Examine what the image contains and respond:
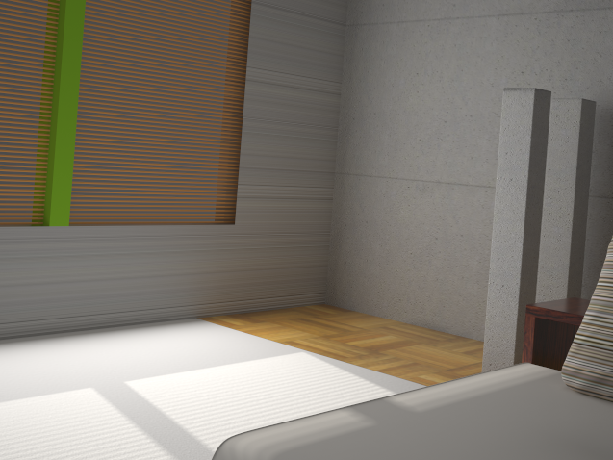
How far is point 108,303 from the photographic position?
5.54 meters

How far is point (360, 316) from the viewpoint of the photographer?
6716 mm

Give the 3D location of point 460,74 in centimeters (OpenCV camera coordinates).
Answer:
(113, -114, 620)

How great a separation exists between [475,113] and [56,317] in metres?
3.21

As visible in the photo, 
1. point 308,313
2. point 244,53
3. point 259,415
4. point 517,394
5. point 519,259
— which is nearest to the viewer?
point 517,394

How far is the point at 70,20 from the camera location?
5.07m

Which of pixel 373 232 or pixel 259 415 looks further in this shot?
pixel 373 232

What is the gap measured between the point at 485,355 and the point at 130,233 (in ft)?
7.77

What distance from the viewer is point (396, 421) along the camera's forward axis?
233 cm

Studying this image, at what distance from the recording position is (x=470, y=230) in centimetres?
618

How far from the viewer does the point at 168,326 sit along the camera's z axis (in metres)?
5.75

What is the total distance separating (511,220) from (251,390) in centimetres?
176

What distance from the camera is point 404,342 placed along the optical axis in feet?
19.3

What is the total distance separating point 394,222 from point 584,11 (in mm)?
2099

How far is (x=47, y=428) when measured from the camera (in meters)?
3.58

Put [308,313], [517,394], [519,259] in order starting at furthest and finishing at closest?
1. [308,313]
2. [519,259]
3. [517,394]

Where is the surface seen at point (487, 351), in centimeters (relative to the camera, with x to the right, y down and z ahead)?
(104, 70, 502)

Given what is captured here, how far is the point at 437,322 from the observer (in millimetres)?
6384

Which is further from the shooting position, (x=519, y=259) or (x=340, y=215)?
(x=340, y=215)

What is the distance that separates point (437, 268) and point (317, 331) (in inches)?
41.6

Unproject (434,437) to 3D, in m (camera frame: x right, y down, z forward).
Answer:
(0.33, 0.53, 2.23)

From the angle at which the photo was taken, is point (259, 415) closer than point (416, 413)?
No

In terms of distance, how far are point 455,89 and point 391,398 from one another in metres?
4.07
